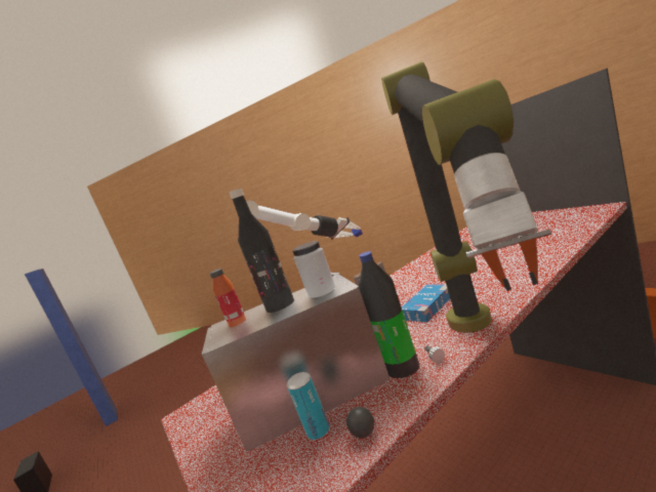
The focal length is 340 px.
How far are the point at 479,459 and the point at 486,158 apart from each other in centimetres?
164.9

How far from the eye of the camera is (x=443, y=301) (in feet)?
3.596

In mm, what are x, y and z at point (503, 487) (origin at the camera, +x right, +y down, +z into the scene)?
(732, 1006, 1403)

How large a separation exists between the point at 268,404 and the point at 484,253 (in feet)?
1.873

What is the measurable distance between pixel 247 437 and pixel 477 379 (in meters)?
1.748

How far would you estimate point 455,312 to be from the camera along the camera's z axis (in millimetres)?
933

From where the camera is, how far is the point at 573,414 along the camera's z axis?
1.614 metres

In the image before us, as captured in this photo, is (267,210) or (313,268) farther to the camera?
(267,210)

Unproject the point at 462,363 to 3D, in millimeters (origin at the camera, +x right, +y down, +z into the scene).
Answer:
(316, 275, 790)

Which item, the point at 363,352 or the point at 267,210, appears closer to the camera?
the point at 363,352

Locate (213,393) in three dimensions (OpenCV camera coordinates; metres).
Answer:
(-0.358, 0.460, 1.054)

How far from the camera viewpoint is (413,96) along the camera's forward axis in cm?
63.3

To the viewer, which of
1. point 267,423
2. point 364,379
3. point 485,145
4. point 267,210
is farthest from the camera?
point 267,210

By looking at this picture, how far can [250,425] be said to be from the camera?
74.3 cm

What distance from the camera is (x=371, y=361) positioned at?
0.805 m

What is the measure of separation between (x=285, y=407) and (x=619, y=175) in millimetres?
1627

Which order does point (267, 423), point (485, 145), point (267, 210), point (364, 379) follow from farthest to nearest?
point (267, 210) → point (364, 379) → point (267, 423) → point (485, 145)

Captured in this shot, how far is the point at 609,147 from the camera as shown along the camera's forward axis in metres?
1.415

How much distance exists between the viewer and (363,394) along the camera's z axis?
805 mm

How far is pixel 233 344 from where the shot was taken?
2.348 ft

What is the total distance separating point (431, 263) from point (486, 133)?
3.704 feet

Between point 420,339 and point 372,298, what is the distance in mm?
273
